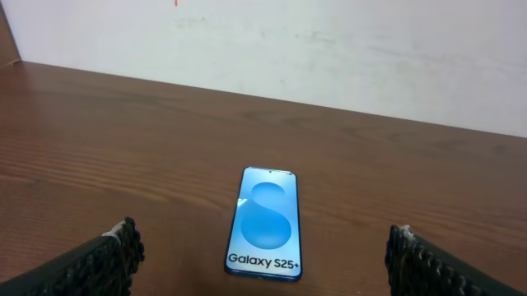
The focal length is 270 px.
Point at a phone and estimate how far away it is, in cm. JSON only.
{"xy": [264, 249], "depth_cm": 26.7}
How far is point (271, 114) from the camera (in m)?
0.541
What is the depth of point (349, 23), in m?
0.517
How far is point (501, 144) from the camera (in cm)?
58.4
